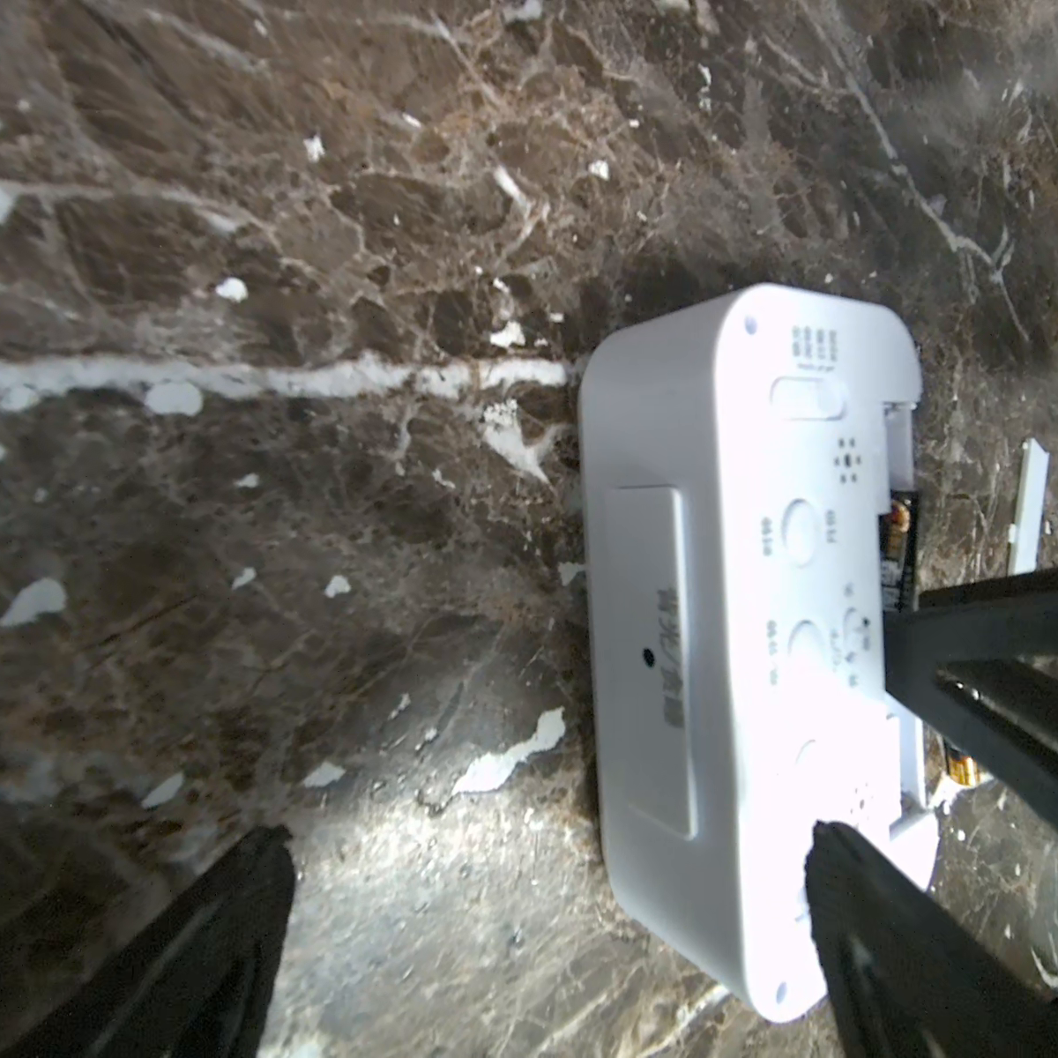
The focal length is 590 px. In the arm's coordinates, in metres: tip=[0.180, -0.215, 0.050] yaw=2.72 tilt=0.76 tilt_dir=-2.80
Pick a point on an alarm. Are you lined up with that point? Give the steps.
Alarm: pixel (715, 595)
Spot straight below the gripper: (439, 771)
Offset right in the picture ≈ 0.034 m
Offset up in the picture ≈ 0.036 m
Picture right, in the arm's axes = (cos(yaw), sin(yaw)) = (cos(2.72), sin(2.72)) = (-0.912, 0.409)
Picture up, in the arm's axes = (-sin(yaw), cos(yaw)) = (-0.409, -0.912)
Move = offset right * picture right + offset up * picture up = 0.034 * (-0.912, 0.409) + 0.036 * (-0.409, -0.912) = (-0.046, -0.019) m
New position = tip + move = (0.180, -0.215) + (-0.046, -0.019) = (0.134, -0.234) m
Length of the move = sqrt((-0.046)^2 + (-0.019)^2) = 0.050 m
Lined up (within 0.02 m)? 0.050 >= 0.02, so no
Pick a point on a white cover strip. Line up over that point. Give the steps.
White cover strip: pixel (1028, 504)
Spot straight below the gripper: (439, 771)
Offset right in the picture ≈ 0.307 m
Offset up in the picture ≈ 0.059 m
Picture right, in the arm's axes = (cos(yaw), sin(yaw)) = (cos(2.72), sin(2.72)) = (-0.912, 0.409)
Picture up, in the arm's axes = (-sin(yaw), cos(yaw)) = (-0.409, -0.912)
Move = offset right * picture right + offset up * picture up = 0.307 * (-0.912, 0.409) + 0.059 * (-0.409, -0.912) = (-0.304, 0.072) m
New position = tip + move = (0.180, -0.215) + (-0.304, 0.072) = (-0.124, -0.143) m
Length of the move = sqrt((-0.304)^2 + 0.072^2) = 0.312 m
Lined up before moving (within 0.02 m)? 0.312 >= 0.02, so no
